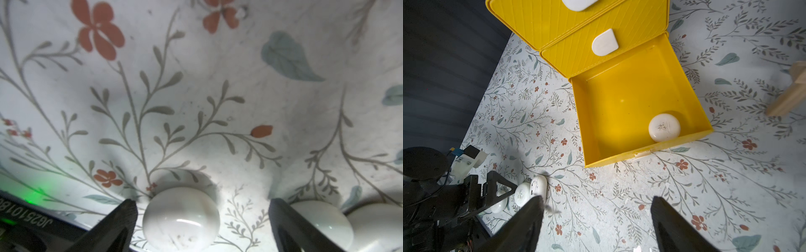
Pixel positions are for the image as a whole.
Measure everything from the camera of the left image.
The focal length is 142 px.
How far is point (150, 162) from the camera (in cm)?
8.1
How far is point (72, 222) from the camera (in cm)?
10.8
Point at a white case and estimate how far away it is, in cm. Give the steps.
Location: (181, 217)
Opposite edges: (143, 219), (219, 219)
Apparent size = 219 - 143 = 76 px
Physical size ≈ 4.8 cm
Depth = focal length × physical size / apparent size = 142 × 4.8 / 76 = 9.0 cm
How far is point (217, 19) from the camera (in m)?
0.051
